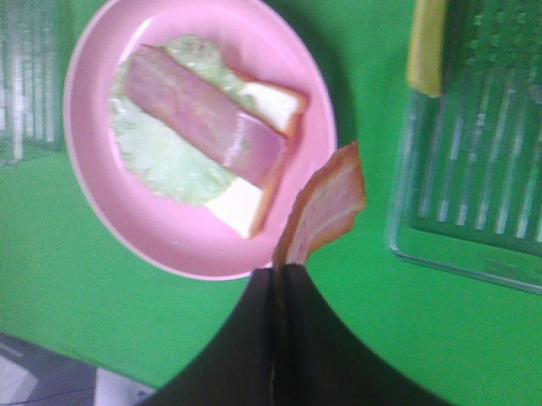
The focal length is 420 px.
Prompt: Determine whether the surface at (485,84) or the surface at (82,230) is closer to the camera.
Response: The surface at (485,84)

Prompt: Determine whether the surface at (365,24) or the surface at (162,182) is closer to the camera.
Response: The surface at (365,24)

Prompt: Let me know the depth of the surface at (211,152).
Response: Around 28.5 cm

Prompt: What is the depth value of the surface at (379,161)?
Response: Around 27.9 cm

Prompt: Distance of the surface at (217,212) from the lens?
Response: Around 30.0 cm

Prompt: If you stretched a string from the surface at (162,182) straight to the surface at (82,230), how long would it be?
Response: Around 12.6 cm

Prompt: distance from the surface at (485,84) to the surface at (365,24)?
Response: Around 8.0 cm

